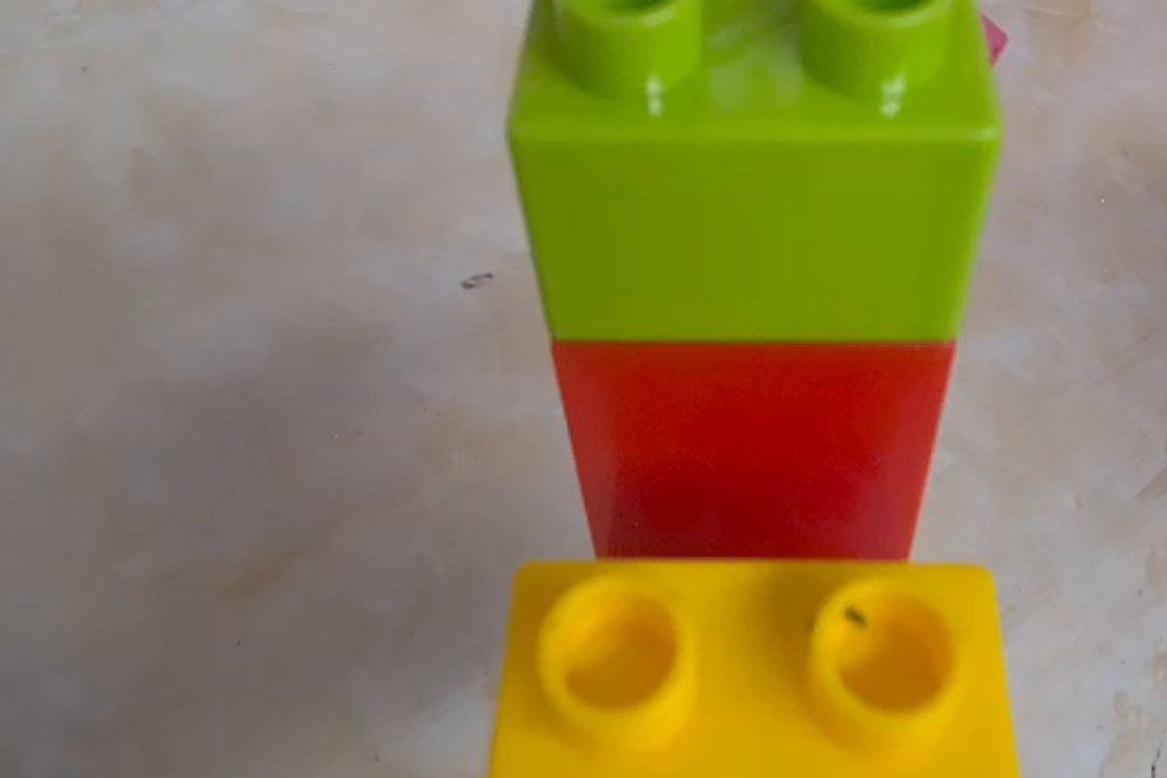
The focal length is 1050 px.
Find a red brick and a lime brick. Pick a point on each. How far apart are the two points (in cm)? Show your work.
Red brick: pixel (752, 457), depth ≈ 8.7 cm
Lime brick: pixel (752, 146), depth ≈ 6.5 cm
Offset across the image ≈ 1.9 cm
Depth offset = 8.7 - 6.5 = 2.2 cm
Straight-line distance = √(offset across the image² + depth offset²) = √(1.9² + 2.2²) = 2.9 cm
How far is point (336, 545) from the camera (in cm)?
22.4
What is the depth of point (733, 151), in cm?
6.6
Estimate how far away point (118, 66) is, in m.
0.27
